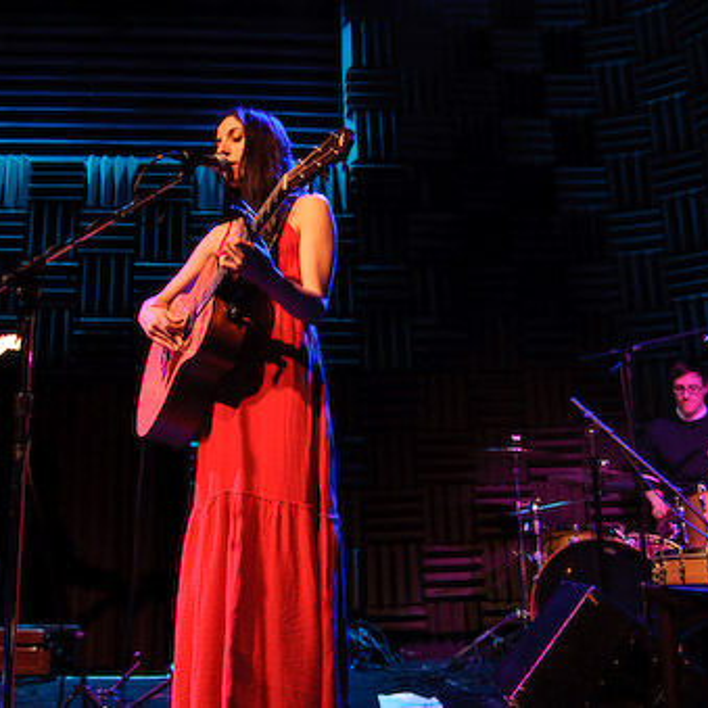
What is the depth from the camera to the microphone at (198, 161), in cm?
270.9
